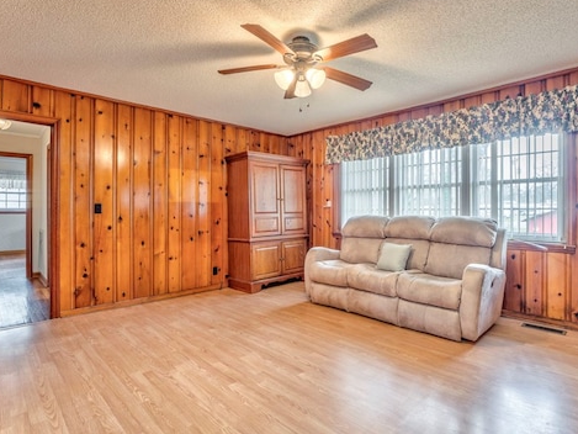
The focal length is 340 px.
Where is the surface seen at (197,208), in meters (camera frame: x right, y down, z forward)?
(-1.31, -0.13, 5.09)

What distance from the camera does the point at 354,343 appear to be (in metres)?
2.95

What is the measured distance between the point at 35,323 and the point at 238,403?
287cm

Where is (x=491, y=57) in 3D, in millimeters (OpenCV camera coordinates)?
(1798, -1416, 2784)

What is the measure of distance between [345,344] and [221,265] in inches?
112

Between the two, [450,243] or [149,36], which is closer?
[149,36]

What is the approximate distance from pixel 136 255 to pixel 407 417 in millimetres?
3792

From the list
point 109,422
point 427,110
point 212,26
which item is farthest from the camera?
point 427,110

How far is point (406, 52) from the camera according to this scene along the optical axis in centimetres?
275

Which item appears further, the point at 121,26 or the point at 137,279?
the point at 137,279

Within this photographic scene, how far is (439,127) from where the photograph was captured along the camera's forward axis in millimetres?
4027

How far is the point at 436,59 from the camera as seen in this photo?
113 inches

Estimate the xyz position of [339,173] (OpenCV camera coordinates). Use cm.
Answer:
(84, -71, 536)

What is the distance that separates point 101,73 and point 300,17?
7.28 feet

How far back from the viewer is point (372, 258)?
423 cm

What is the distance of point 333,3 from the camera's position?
211 cm

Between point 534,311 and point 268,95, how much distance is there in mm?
3749

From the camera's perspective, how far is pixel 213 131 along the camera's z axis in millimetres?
5219

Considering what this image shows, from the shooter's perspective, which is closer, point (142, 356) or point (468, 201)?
point (142, 356)

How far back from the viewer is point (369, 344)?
2.92 metres

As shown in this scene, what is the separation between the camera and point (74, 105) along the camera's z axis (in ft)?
13.4

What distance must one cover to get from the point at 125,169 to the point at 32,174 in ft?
10.4

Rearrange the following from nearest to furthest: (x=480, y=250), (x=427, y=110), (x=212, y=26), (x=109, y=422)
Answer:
1. (x=109, y=422)
2. (x=212, y=26)
3. (x=480, y=250)
4. (x=427, y=110)
